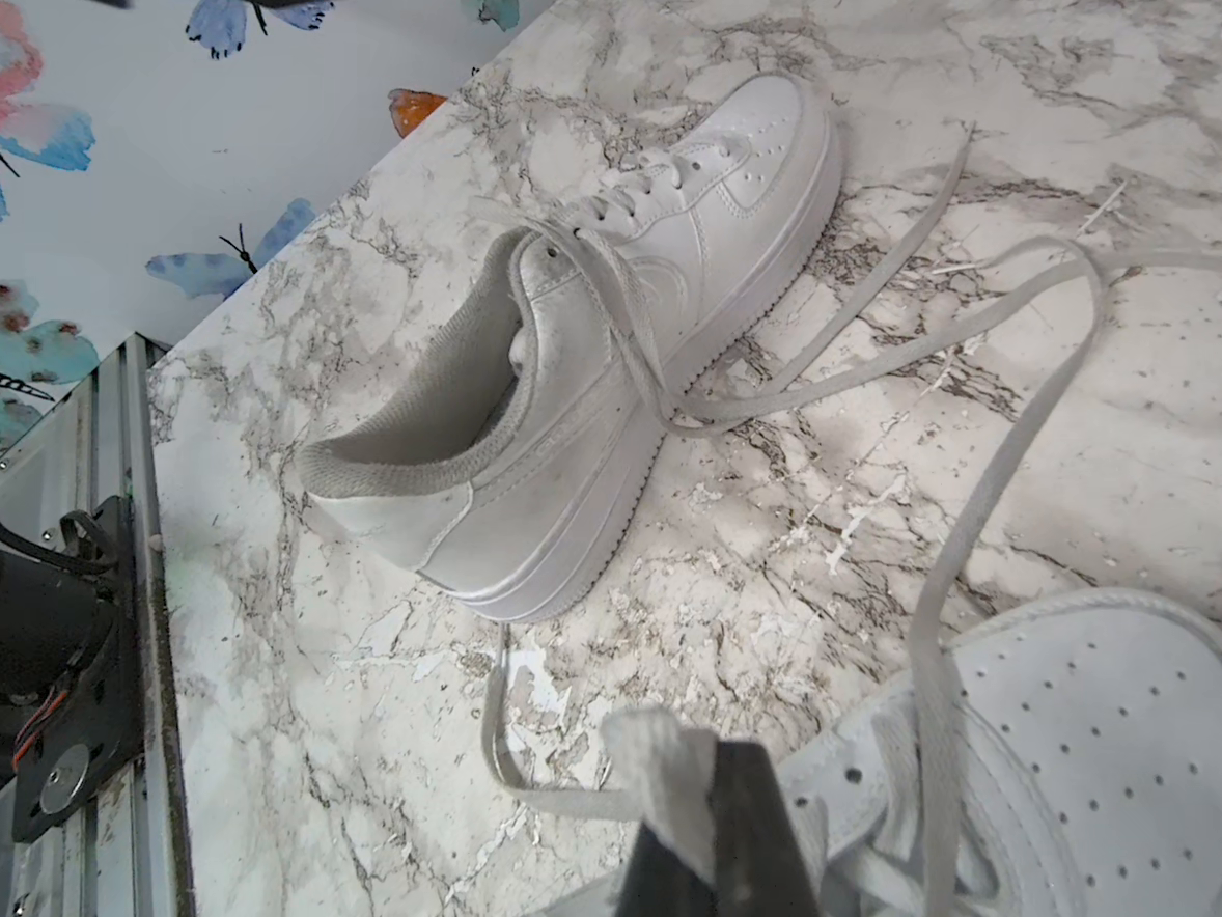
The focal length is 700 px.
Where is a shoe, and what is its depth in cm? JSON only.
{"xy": [484, 484], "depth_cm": 23.8}
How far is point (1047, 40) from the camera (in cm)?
35.2
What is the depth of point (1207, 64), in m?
0.306
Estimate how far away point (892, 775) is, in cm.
15.0
